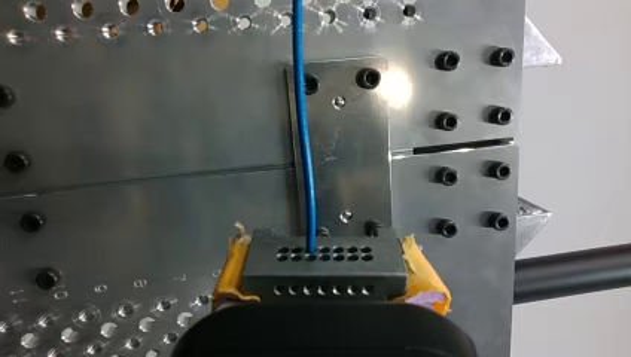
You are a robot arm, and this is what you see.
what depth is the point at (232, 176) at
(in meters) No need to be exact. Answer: roughly 0.23 meters
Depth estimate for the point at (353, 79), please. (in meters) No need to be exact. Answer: roughly 0.22 meters
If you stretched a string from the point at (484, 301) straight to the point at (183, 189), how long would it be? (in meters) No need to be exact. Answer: roughly 0.18 meters
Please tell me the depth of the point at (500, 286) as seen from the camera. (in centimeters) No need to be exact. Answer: roughly 27 centimeters
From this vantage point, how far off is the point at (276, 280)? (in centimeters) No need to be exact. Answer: roughly 11 centimeters
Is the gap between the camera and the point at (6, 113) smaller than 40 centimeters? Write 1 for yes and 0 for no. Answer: 1
